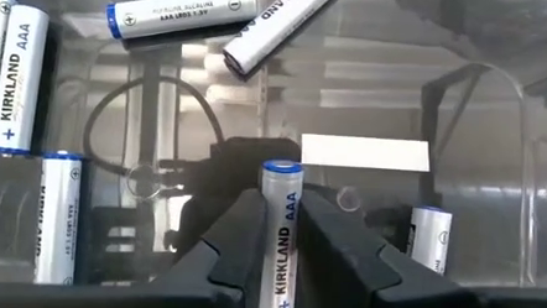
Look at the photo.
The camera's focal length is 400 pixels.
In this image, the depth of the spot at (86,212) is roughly 11.8 centimetres.
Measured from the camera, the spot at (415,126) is 12.9 centimetres away.
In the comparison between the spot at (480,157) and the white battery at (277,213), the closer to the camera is the white battery at (277,213).
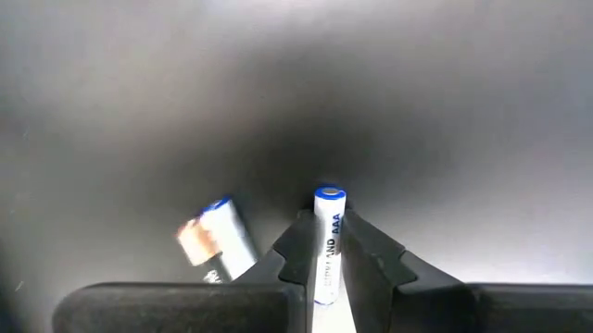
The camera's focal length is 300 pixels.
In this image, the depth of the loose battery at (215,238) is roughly 10.6 centimetres.
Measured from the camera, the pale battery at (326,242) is 10.1 centimetres away.
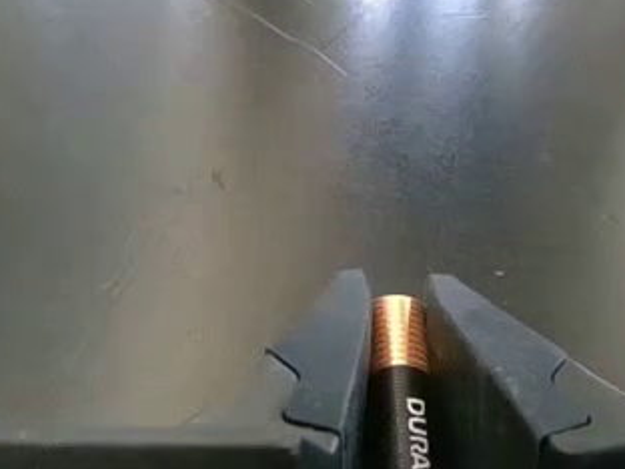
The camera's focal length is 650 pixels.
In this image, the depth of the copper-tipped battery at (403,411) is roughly 8.7 centimetres.
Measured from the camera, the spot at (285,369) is 7.3 centimetres away.
